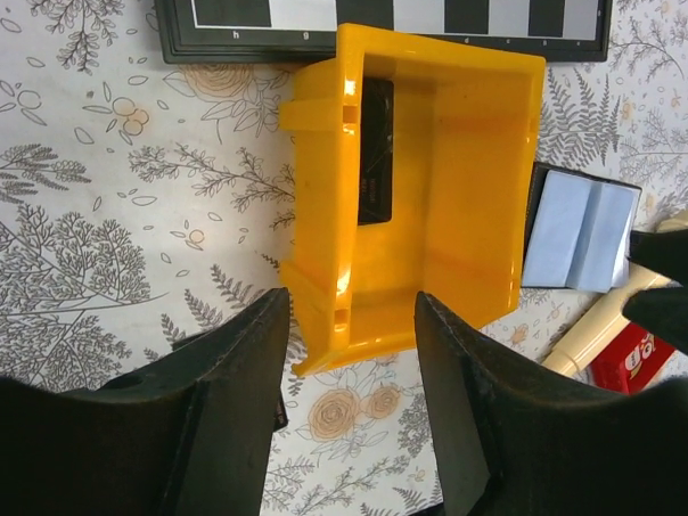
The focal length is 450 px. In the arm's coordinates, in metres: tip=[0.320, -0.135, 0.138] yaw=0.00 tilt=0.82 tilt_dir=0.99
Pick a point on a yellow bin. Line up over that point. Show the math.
Yellow bin: at (467, 100)
Where the gripper would land: (241, 236)
Error right in the picture ≈ 0.126 m
Error up in the picture ≈ 0.078 m
Picture right, in the arm's axes = (cos(yaw), sin(yaw)) = (cos(0.00), sin(0.00)) = (1.000, 0.000)
Picture up, in the arm's axes = (-sin(yaw), cos(yaw)) = (0.000, 1.000)
Move = error right × picture right + error up × picture up = 0.126 × (1.000, 0.000) + 0.078 × (0.000, 1.000) = (0.126, 0.078) m
Target = tip + move = (0.320, -0.135) + (0.126, 0.078) = (0.446, -0.057) m
Length of the move = √(0.126² + 0.078²) = 0.148 m
Lined up already (within 0.02 m)? 0.148 ≥ 0.02, so no
